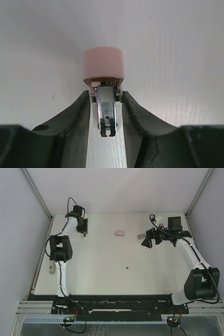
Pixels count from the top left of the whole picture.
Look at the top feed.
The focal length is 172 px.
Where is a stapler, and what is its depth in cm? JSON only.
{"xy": [103, 68], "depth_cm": 13.0}
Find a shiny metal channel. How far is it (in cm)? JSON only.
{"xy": [106, 110], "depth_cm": 14.6}
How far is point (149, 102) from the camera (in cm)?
19.2
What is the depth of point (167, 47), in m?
0.17
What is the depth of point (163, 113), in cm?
19.9
